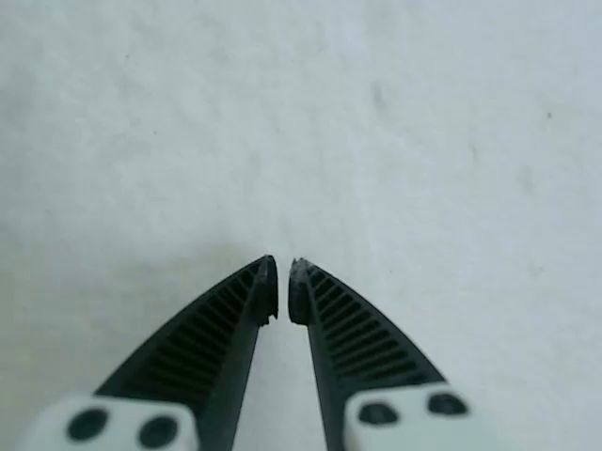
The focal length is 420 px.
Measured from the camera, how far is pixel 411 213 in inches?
7.23

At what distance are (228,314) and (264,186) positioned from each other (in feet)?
0.231

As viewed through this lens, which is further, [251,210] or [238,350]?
[251,210]

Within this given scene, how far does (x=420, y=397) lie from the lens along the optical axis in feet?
0.260

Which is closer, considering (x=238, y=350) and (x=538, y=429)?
(x=238, y=350)

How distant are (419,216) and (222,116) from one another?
0.093 meters

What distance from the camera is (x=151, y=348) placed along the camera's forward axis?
0.311 feet

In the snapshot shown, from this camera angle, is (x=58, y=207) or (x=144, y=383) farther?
(x=58, y=207)

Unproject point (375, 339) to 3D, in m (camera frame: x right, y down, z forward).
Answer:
(0.015, 0.027, 0.099)

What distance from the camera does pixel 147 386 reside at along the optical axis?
0.085m

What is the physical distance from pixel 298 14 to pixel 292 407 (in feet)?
0.537

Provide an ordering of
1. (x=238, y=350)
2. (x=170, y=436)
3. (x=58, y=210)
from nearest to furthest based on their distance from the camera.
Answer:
(x=170, y=436) → (x=238, y=350) → (x=58, y=210)

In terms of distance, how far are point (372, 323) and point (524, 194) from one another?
0.131 metres

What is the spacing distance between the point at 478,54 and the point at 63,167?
18.7 centimetres

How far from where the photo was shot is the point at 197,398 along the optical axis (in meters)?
0.084

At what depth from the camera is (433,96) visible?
0.639 ft

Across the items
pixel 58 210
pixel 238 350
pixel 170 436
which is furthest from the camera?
pixel 58 210

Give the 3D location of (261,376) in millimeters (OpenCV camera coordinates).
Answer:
(-18, 57, 161)

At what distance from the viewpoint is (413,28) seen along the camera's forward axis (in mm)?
198

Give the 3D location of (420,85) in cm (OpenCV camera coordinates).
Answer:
(5.0, -6.4, 19.4)

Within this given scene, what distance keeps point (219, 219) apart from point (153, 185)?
0.091 feet

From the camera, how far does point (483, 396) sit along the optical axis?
0.179 m

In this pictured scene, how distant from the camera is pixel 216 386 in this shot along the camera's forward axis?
8.8 centimetres
